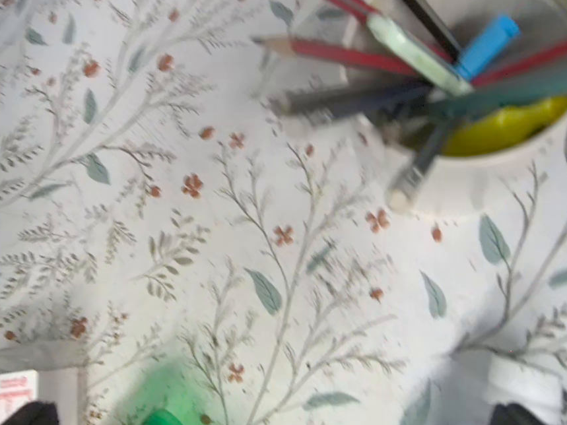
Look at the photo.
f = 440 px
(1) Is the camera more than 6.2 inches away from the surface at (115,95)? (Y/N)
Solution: Y
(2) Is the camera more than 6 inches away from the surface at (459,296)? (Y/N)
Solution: Y
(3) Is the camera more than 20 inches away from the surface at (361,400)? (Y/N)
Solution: N
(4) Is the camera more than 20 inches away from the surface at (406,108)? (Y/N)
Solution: N
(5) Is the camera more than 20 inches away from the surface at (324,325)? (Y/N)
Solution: N
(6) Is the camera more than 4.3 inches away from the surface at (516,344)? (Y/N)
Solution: Y
